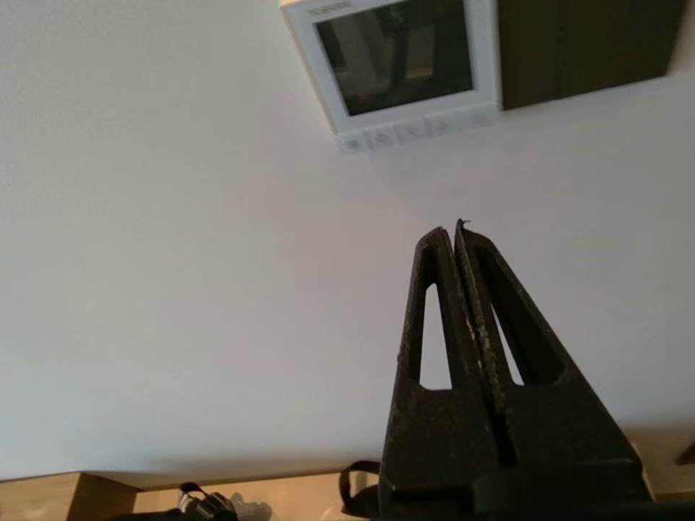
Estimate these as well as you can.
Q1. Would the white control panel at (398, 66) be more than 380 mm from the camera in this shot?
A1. no

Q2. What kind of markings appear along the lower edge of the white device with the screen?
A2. A row of faint icons.

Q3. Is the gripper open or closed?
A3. It is closed.

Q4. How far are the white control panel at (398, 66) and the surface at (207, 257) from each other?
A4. The segment joining the white control panel at (398, 66) and the surface at (207, 257) has a length of 205 mm.

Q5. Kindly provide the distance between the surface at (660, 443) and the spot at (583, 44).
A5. Measured point to point, the surface at (660, 443) and the spot at (583, 44) are 679 mm apart.

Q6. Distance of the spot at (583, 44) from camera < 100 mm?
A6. no

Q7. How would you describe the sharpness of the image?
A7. The image is somewhat soft and grainy, with limited fine detail.

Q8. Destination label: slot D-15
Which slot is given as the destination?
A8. Slot D-15.

